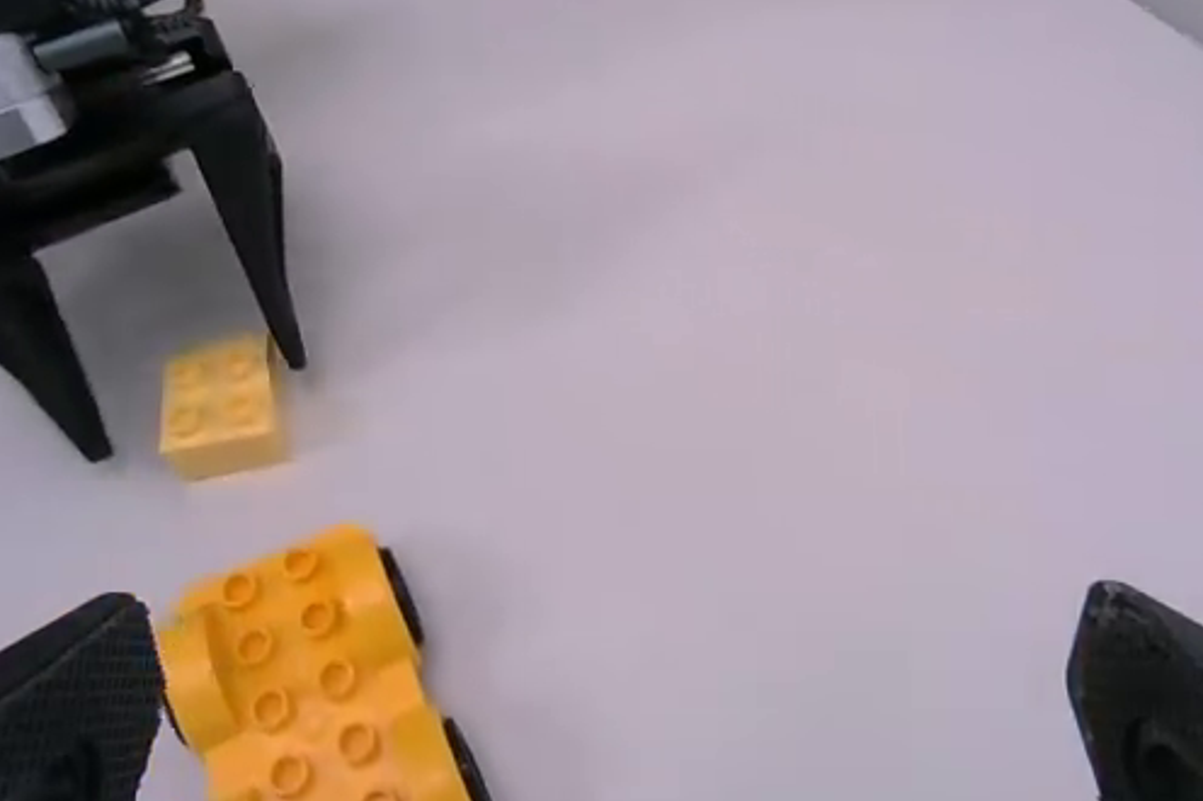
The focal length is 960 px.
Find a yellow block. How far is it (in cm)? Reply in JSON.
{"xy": [221, 408], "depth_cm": 27.4}
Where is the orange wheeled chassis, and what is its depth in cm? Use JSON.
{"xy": [331, 707], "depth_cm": 22.5}
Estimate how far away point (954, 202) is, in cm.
35.2
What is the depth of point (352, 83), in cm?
39.2
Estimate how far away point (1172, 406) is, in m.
0.298
